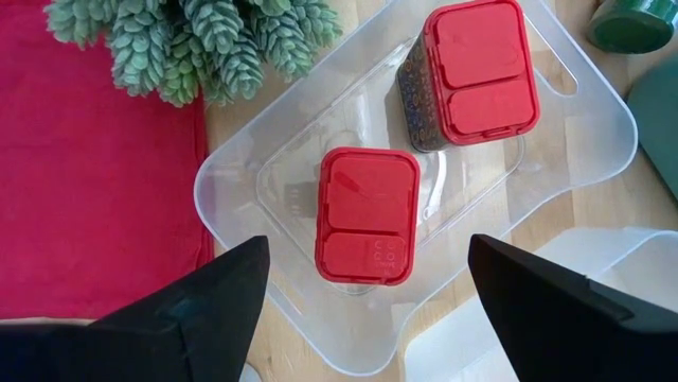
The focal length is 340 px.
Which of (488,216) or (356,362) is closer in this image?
(356,362)

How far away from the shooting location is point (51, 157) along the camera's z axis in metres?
0.239

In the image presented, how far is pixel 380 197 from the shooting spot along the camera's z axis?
0.166 metres

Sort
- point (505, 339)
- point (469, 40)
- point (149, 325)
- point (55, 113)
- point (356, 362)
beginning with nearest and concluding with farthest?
point (149, 325)
point (505, 339)
point (469, 40)
point (356, 362)
point (55, 113)

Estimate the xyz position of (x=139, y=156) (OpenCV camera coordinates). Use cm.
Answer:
(-14.0, -2.3, 24.0)

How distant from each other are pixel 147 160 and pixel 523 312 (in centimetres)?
24.5

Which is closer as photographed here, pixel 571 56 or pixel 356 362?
pixel 356 362

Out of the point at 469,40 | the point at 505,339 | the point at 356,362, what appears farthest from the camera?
the point at 356,362

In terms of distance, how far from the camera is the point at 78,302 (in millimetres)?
244

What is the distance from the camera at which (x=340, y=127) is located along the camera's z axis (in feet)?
0.823

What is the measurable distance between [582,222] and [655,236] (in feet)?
0.188

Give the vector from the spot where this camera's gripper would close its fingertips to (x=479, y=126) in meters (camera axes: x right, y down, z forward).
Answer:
(0.057, -0.049, 0.055)

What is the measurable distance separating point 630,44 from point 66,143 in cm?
39.5

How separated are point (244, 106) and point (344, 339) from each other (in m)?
0.189

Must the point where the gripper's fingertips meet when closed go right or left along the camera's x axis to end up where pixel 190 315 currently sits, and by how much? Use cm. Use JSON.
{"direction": "left", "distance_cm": 3.7}

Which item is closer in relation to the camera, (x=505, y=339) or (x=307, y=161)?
(x=505, y=339)

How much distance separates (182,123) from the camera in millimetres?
239

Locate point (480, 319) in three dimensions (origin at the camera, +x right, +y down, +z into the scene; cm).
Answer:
(10.9, 10.0, 26.0)

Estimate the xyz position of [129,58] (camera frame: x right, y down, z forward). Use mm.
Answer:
(-82, -51, 133)

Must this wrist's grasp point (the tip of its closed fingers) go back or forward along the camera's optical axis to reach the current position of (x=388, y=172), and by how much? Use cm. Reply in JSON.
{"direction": "forward", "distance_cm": 5.6}

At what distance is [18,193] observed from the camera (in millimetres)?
240

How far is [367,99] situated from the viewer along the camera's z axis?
0.250 metres

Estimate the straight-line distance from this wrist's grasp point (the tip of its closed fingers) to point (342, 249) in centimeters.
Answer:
6.0

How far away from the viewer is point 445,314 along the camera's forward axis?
261 mm

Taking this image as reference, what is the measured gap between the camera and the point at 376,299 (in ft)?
0.853

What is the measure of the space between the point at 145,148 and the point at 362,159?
0.166m

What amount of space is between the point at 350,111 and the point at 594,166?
0.188 metres
